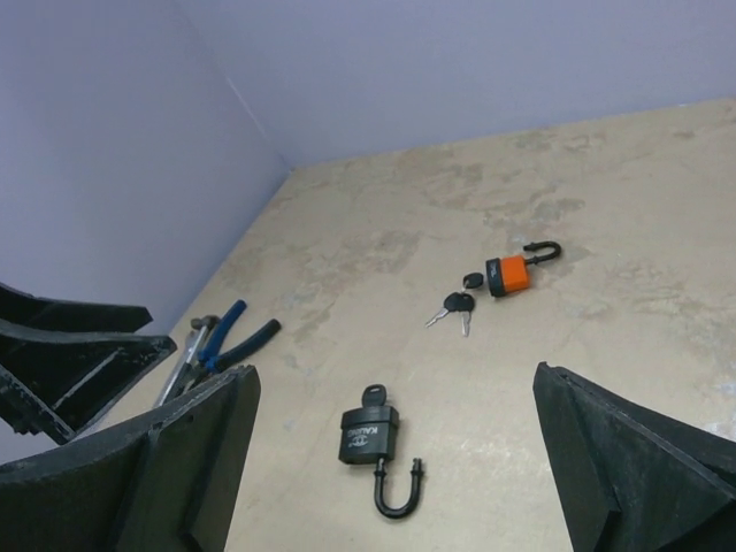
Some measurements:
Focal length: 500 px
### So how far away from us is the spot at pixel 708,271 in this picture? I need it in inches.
17 inches

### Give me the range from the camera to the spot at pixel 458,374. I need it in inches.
20 inches

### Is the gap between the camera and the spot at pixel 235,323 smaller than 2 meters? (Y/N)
Y

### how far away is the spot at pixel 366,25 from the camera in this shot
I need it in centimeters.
75 centimeters

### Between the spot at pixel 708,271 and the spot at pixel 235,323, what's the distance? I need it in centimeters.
60 centimeters

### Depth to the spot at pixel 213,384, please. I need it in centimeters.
12 centimeters

